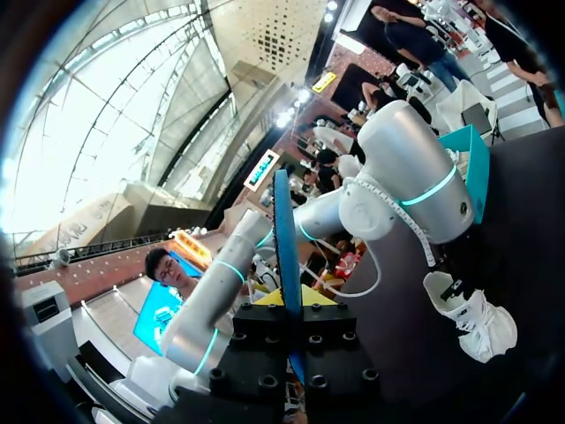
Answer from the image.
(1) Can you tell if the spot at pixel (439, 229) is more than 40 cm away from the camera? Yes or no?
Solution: no
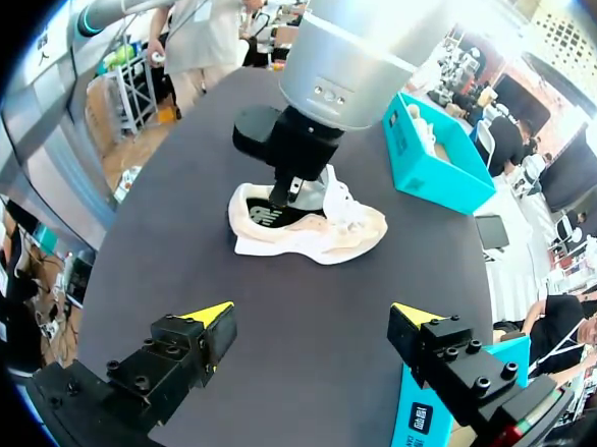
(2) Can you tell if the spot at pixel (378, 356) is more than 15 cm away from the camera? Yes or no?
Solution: yes
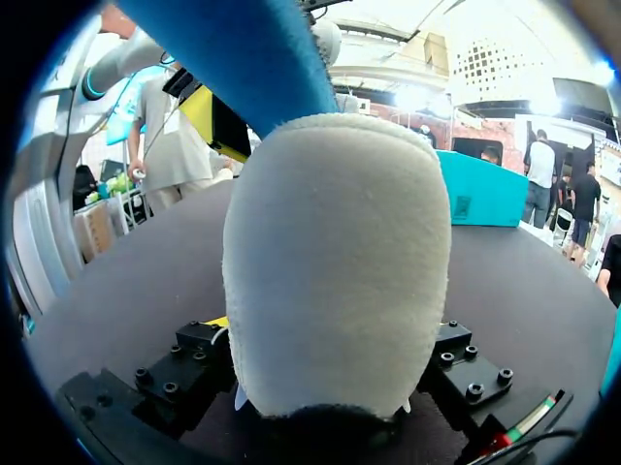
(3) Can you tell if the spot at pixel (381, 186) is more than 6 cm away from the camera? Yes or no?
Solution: no
